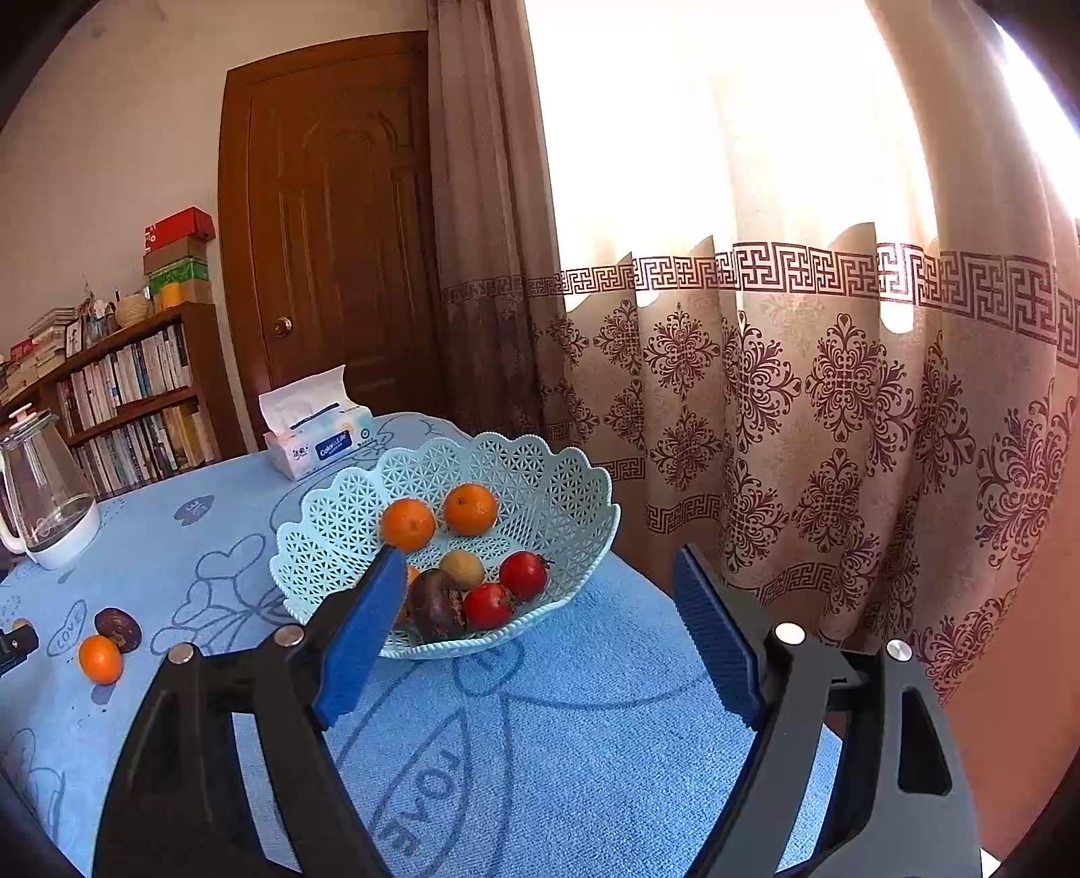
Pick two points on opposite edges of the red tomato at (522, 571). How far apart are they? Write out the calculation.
True span ≈ 2.9 cm
Endpoints: (508, 556), (542, 591)
Span in pixels = √((542 - 508)² + (591 - 556)²) = 49 px
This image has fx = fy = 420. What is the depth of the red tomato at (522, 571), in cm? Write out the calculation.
Depth = focal length · true span / span in pixels = 420 · 2.9 / 49 = 24.9 cm
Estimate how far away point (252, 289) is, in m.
1.134
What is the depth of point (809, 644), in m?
0.063
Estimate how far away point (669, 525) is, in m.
0.685
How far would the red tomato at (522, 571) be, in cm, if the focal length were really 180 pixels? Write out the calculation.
Depth = focal length · true span / span in pixels = 180 · 2.9 / 49 = 10.7 cm
